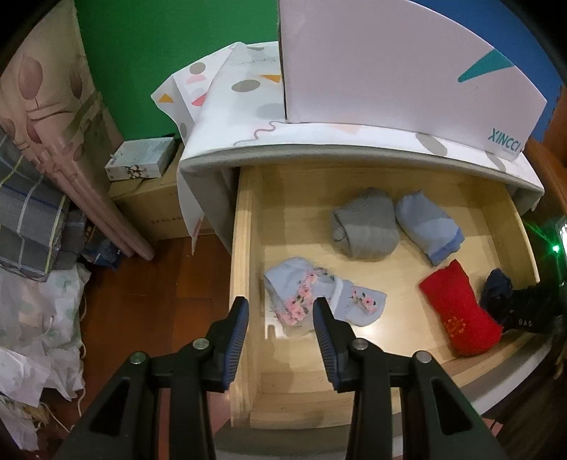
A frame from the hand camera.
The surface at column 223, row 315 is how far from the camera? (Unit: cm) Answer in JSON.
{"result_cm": 52.1}

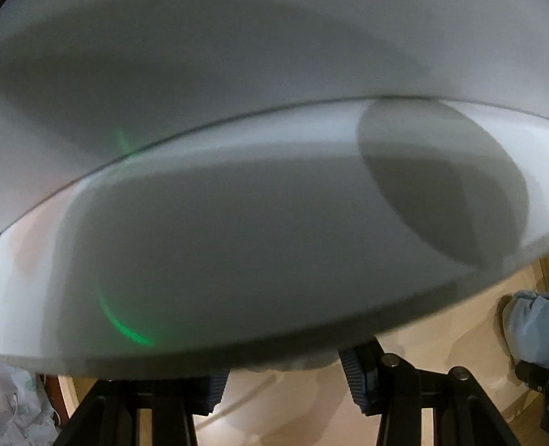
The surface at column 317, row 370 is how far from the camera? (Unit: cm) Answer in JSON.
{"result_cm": 13.7}

